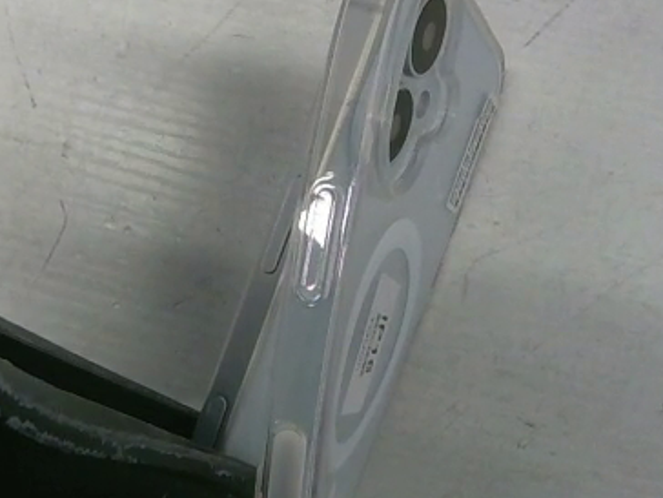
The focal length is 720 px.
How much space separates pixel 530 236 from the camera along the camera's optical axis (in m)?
0.177

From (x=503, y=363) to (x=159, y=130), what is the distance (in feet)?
0.344

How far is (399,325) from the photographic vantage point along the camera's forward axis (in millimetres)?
168

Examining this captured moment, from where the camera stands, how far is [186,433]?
4.87 inches

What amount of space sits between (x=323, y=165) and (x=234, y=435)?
47mm

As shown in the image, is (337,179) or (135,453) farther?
(337,179)

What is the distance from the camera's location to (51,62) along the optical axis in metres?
0.183

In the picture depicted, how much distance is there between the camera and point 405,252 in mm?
156

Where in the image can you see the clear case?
(397, 203)

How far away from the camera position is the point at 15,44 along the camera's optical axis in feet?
0.602

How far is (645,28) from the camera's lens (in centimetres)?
16.9

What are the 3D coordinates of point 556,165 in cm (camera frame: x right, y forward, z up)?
(5.3, 17.4, 2.0)

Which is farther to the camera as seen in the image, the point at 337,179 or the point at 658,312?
the point at 658,312

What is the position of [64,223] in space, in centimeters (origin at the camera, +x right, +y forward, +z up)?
(-7.2, 18.7, 0.7)

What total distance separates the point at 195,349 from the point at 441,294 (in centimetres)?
6.5

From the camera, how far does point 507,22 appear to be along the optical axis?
17.2 centimetres

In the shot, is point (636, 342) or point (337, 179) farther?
point (636, 342)

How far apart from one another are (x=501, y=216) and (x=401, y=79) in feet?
0.190
